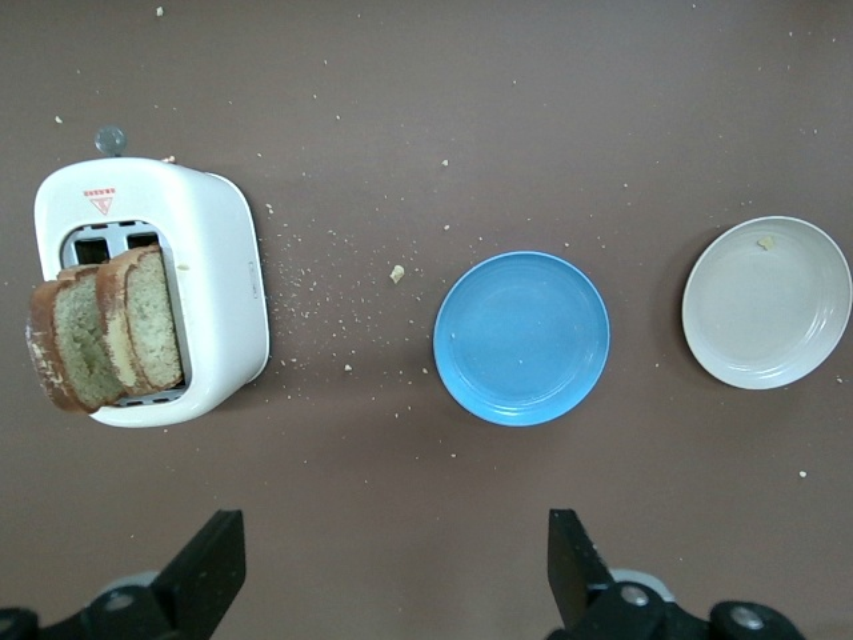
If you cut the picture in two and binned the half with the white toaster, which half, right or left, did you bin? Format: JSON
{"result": "left"}
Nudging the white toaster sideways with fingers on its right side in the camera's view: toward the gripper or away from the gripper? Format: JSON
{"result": "away from the gripper"}
